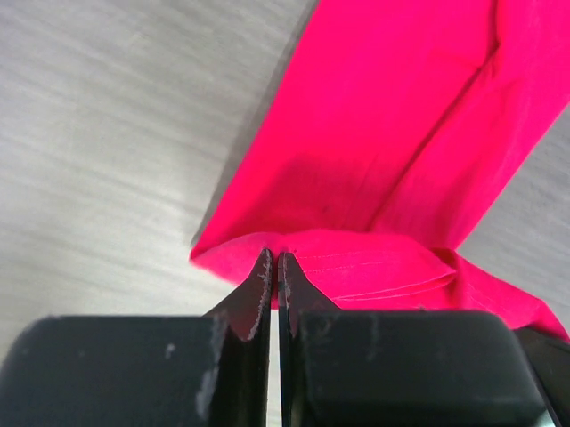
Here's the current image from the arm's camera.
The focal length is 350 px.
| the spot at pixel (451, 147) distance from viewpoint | 0.29 m. |
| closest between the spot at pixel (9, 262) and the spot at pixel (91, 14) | The spot at pixel (91, 14). |
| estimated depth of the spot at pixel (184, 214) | 0.28 m. |
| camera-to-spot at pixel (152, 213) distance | 0.28 m. |
